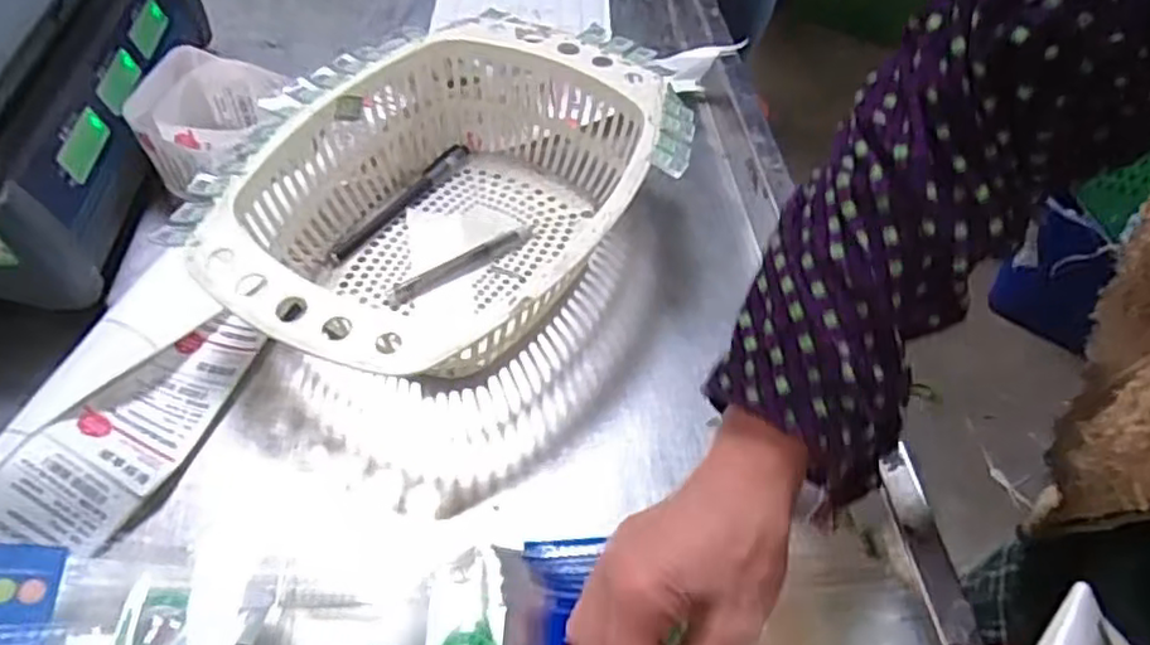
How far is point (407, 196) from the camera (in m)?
0.576
